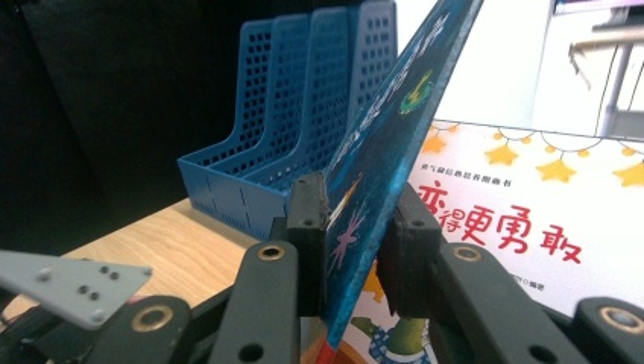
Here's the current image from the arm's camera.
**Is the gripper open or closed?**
Closed on a thin book

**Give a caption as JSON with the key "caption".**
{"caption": "A gripper holding a thin book near a blue file holder"}

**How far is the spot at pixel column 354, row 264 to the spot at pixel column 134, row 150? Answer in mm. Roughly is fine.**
My estimate is 1258 millimetres.

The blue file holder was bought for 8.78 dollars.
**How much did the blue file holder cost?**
The blue file holder cost 8.78 dollars.

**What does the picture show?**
A black gripper holds a thin dark blue book upright in front of a white book with red Chinese lettering, with a blue file holder on a wooden table behind.

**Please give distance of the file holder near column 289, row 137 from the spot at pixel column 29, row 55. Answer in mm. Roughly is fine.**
The distance is about 861 millimetres.

